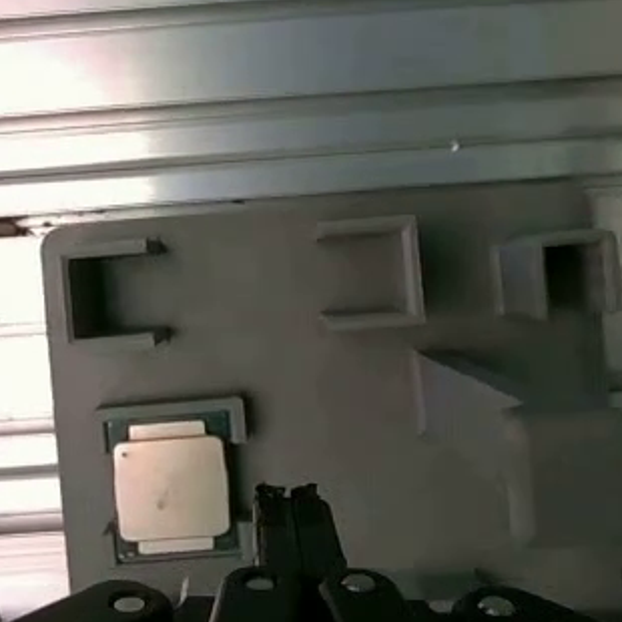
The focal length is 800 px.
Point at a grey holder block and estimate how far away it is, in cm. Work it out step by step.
Location: (566, 267)
Edges: (497, 278), (618, 270)
Size in the image = sqrt((618 - 497)^2 + (278 - 270)^2) = 121 px
True size: about 4.4 cm
Depth = focal length * true size / size in the image = 800 * 4.4 / 121 = 29.1 cm
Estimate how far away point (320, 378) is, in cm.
31.2
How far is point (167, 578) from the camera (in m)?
0.310
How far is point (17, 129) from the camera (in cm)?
32.2
